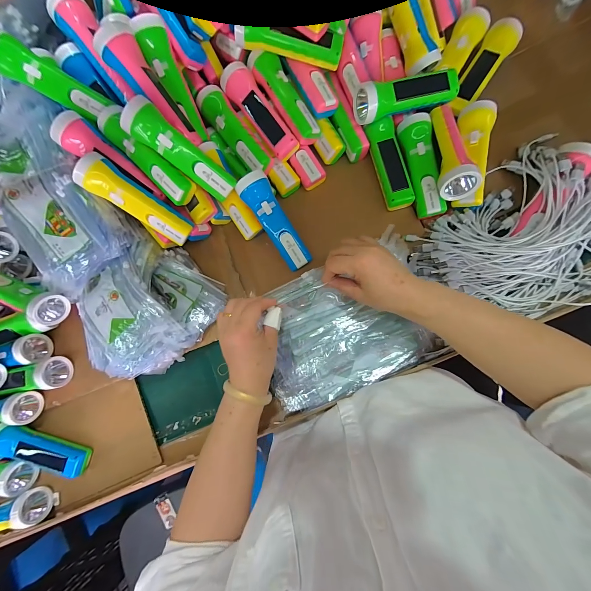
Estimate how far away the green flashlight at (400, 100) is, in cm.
41.3
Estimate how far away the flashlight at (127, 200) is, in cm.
41.0
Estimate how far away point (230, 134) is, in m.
0.426
